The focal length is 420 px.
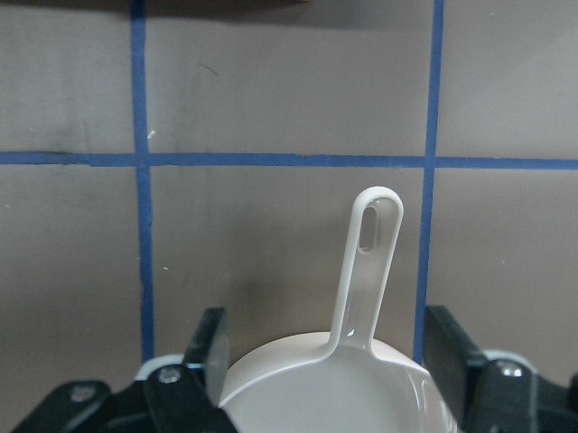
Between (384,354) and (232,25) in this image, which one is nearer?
(232,25)

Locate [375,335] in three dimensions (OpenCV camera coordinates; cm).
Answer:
(7.1, 10.8, 38.1)

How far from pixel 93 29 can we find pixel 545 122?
0.385 m

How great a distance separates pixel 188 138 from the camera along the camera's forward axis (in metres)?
0.328

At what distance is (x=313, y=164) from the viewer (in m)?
0.349

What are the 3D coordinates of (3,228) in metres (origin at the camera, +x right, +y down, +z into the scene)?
(-0.218, 0.010, 0.313)

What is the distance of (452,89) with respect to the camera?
36.2cm

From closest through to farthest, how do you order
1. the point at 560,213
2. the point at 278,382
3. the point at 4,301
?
the point at 4,301 < the point at 278,382 < the point at 560,213

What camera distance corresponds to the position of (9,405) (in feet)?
1.082

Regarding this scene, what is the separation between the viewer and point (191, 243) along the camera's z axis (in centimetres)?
33.9

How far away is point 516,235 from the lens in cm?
39.2

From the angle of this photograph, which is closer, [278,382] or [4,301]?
[4,301]

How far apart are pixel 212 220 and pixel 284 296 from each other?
89mm

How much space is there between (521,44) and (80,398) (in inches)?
16.29

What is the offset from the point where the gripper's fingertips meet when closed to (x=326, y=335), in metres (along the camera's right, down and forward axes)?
(0.015, 0.065, 0.207)

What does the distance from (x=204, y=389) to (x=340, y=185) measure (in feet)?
0.873

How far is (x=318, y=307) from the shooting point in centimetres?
36.7

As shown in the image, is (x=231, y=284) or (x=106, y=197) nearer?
(x=106, y=197)

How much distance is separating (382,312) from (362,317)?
0.75 inches

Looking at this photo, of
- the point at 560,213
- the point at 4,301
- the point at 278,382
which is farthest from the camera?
the point at 560,213

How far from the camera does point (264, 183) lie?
0.344 metres

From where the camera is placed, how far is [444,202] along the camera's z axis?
1.229 feet

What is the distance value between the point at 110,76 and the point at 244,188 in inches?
5.08

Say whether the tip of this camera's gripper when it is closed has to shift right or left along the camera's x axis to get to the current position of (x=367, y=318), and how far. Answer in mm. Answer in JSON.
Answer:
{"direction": "right", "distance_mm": 52}

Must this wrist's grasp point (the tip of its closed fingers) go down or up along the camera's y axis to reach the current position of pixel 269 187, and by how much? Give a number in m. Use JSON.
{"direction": "up", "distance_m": 0.062}

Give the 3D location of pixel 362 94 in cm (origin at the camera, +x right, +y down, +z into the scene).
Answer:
(5.5, -10.0, 34.8)

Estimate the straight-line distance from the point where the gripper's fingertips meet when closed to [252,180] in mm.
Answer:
200
